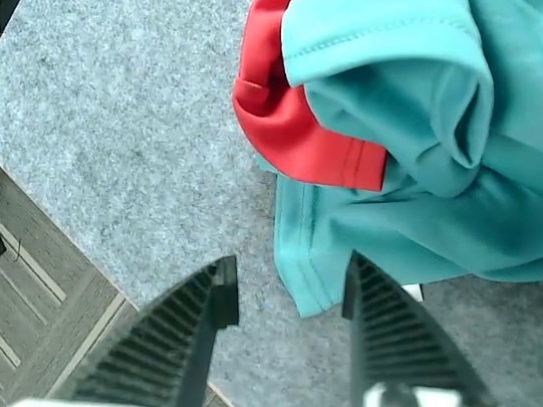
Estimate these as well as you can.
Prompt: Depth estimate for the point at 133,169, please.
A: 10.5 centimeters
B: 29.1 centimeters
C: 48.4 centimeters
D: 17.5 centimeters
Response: B

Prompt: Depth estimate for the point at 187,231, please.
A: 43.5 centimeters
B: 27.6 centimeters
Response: B

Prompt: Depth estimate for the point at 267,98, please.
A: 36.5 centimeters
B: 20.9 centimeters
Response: B

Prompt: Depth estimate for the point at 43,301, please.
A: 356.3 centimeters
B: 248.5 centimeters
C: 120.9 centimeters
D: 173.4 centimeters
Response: C

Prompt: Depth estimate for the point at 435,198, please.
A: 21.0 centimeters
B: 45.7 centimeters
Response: A

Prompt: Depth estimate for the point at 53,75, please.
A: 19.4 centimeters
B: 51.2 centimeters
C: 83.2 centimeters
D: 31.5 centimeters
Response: D

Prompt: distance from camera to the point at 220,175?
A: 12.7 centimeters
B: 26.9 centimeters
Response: B

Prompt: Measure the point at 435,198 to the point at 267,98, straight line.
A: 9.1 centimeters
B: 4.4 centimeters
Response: A

